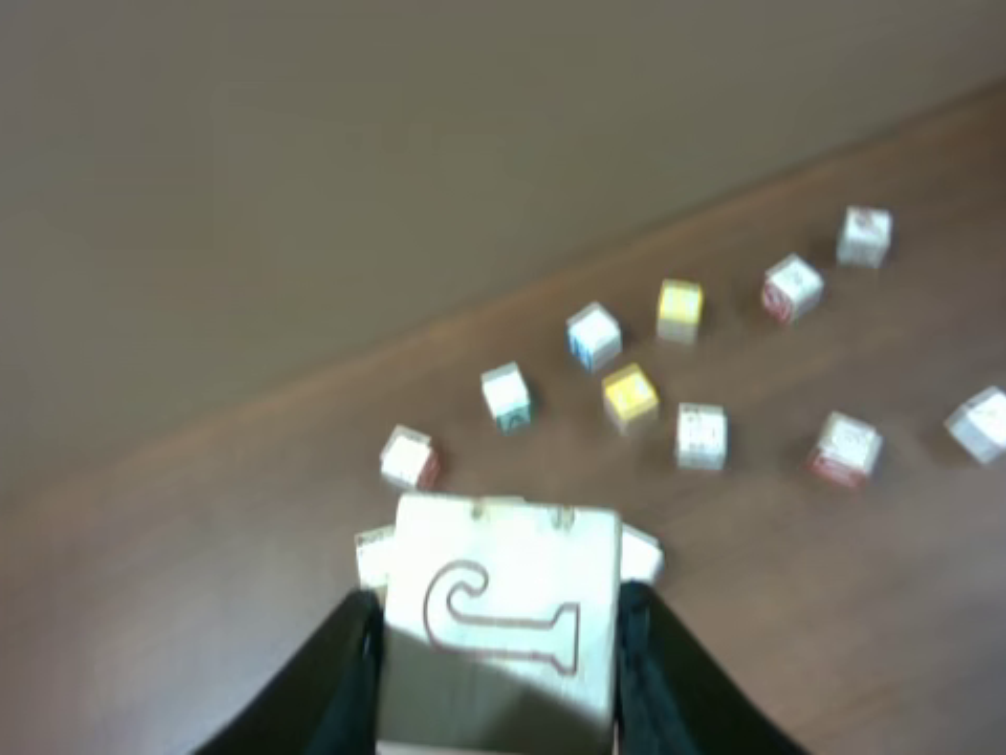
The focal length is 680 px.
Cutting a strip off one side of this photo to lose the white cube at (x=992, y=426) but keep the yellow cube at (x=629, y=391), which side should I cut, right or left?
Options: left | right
right
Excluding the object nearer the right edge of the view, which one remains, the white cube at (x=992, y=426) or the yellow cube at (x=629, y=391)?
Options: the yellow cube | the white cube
the yellow cube
